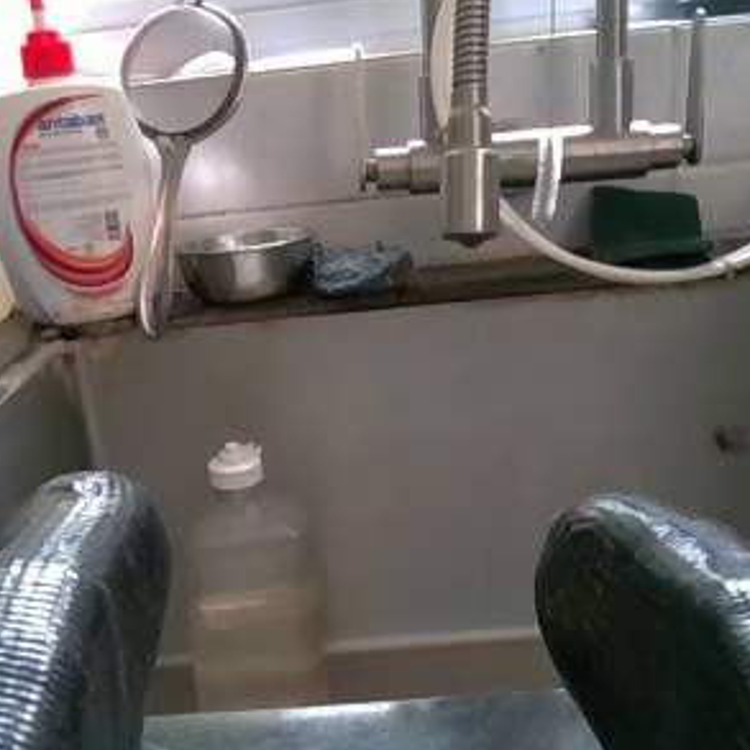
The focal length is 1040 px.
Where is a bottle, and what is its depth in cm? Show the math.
Pixel: (254, 607)
Edge pixels: (195, 580), (313, 570)
Apparent size = √((313 - 195)² + (580 - 570)²) = 118 px
Actual size ≈ 6.5 cm
Distance = focal length · actual size / apparent size = 1040 · 6.5 / 118 = 57.3 cm
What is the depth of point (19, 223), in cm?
56.4
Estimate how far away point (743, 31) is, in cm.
57.3
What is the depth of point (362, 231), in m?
0.61
